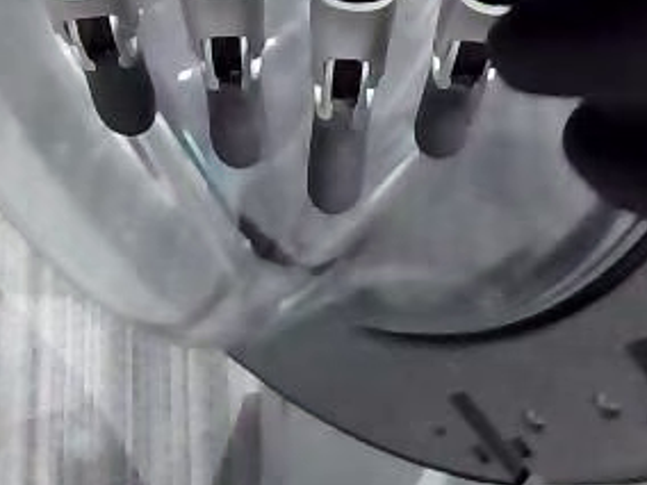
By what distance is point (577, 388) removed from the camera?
0.824 ft

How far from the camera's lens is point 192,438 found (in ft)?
1.998

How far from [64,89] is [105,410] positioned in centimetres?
40.6

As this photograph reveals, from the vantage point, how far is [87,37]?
15.7cm

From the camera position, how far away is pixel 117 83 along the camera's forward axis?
173mm

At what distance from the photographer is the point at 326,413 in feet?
1.104

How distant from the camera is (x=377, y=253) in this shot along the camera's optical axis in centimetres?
28.0

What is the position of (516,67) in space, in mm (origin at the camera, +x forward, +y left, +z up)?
(67, -19, 17)

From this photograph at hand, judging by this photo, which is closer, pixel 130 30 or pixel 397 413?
pixel 130 30

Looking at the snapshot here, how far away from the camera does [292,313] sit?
0.310 meters

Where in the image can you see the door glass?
(58,151)

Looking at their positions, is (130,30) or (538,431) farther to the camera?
(538,431)

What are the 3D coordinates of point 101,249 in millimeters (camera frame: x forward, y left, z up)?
(272, 85, -3)

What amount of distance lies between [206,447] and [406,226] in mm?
411

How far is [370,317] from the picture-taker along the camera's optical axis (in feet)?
0.980

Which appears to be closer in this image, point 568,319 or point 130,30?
point 130,30

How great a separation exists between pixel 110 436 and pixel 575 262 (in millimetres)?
470

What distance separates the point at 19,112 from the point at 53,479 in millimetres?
408
